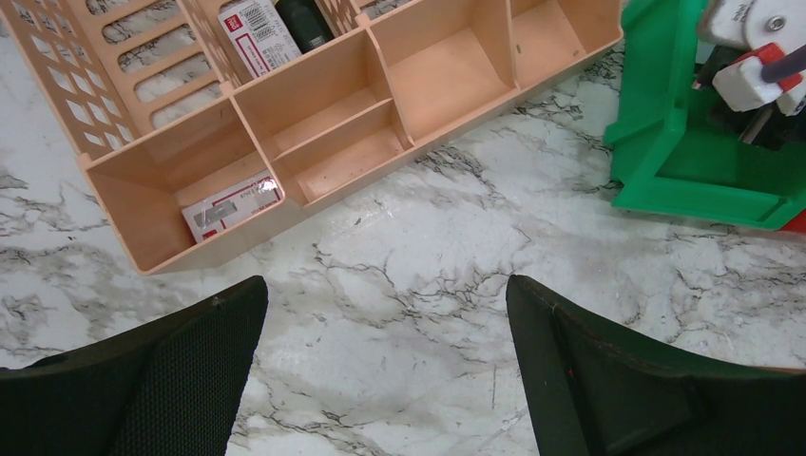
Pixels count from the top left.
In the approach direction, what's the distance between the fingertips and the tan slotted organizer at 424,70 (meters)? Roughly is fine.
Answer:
0.18 meters
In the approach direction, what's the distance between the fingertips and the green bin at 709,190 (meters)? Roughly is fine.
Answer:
0.11 meters
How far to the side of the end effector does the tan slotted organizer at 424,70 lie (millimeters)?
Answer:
right: 21 millimeters
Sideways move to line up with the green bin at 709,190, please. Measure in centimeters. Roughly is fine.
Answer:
right: 21 centimeters
